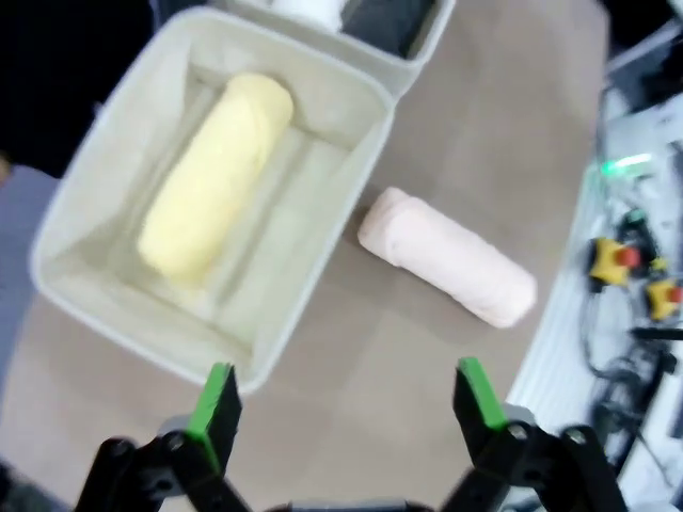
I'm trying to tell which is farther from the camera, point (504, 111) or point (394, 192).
Point (504, 111).
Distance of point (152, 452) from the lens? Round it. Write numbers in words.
Nine centimetres.
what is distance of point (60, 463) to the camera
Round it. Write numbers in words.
Thirty-four centimetres.
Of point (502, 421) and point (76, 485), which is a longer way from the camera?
Point (76, 485).
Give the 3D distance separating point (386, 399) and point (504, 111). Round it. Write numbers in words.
Forty-one centimetres.
